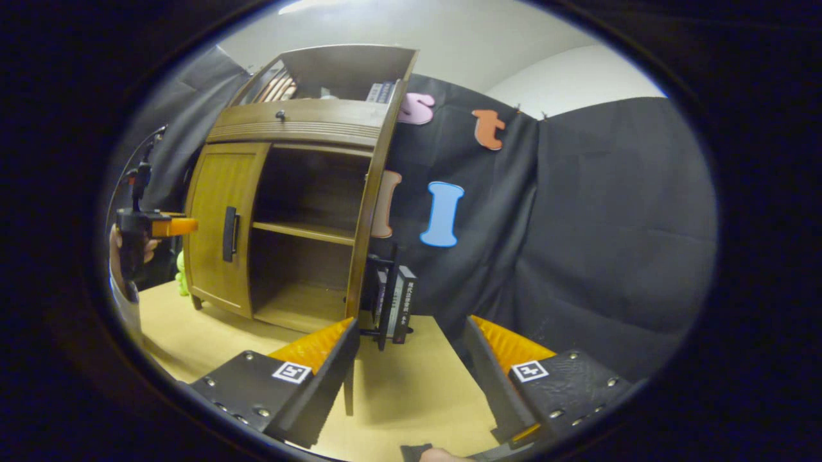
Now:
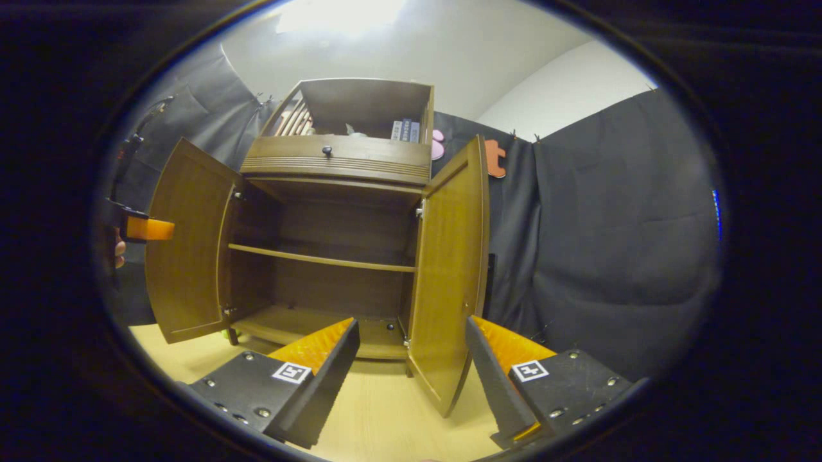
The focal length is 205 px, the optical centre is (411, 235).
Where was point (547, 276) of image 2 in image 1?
[531, 266]
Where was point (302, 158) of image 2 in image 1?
[259, 124]
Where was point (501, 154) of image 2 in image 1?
[499, 126]
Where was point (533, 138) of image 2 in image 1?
[539, 116]
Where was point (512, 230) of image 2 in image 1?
[499, 210]
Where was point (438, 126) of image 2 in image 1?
[430, 91]
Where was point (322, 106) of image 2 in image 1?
[302, 72]
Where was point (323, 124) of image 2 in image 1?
[305, 90]
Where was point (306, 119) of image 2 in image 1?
[287, 86]
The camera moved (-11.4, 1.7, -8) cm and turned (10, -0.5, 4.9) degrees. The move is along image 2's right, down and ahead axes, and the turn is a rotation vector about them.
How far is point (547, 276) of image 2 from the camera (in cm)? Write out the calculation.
Same point in image 1: (531, 266)
Lens distortion: too large to triangulate
Estimated depth ~ 86.5 cm
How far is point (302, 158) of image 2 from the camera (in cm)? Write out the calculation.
Same point in image 1: (259, 124)
Lens distortion: too large to triangulate
Estimated depth ~ 47.9 cm
